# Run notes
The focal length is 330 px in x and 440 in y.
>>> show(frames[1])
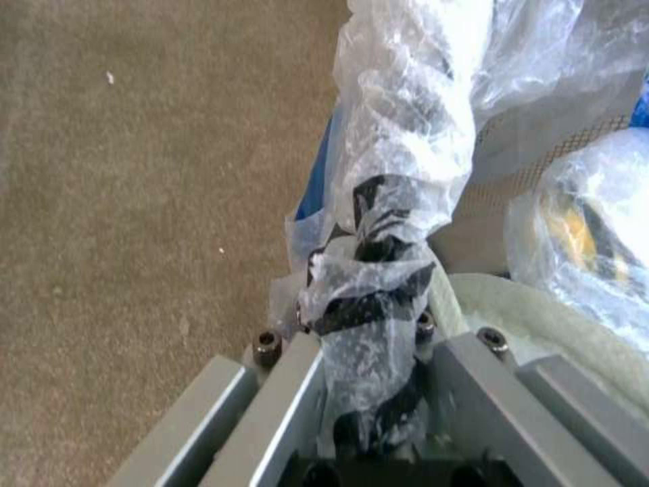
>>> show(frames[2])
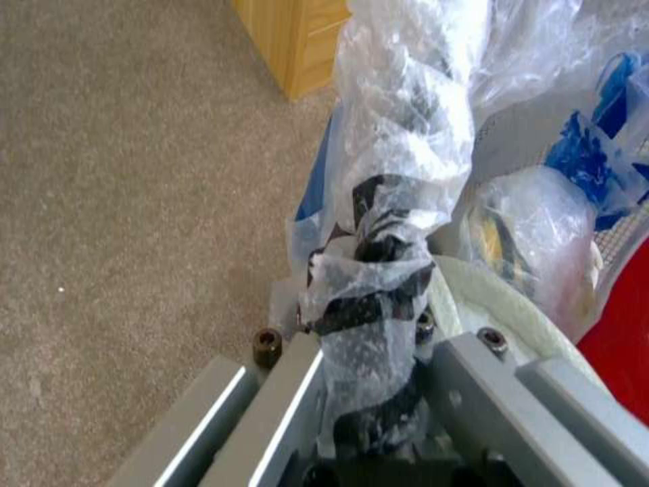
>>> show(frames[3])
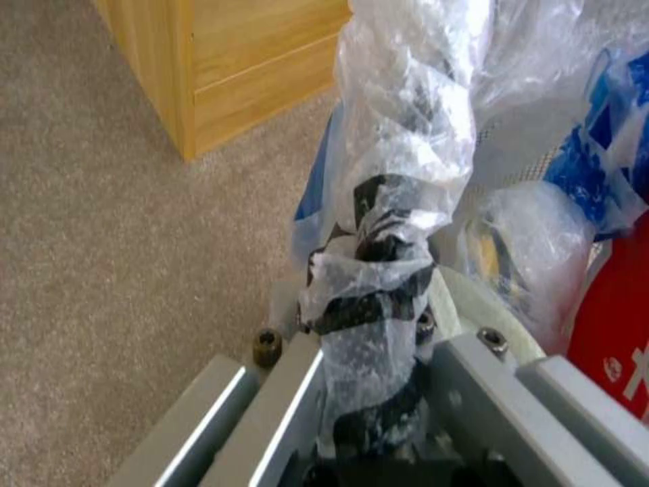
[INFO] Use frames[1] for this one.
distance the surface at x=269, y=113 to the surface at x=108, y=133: 216 millimetres
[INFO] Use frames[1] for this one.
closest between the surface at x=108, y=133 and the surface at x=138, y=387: The surface at x=138, y=387
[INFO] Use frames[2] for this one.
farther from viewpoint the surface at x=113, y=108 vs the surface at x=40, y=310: The surface at x=113, y=108
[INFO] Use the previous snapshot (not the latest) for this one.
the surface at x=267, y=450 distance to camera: 69 millimetres
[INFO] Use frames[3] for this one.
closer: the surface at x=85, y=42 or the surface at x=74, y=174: The surface at x=74, y=174
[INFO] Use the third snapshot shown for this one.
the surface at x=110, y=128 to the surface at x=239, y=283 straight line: 248 millimetres
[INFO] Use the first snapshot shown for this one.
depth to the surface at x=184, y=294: 359 millimetres
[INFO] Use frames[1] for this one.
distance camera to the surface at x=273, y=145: 480 millimetres
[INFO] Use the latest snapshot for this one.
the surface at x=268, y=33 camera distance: 426 millimetres
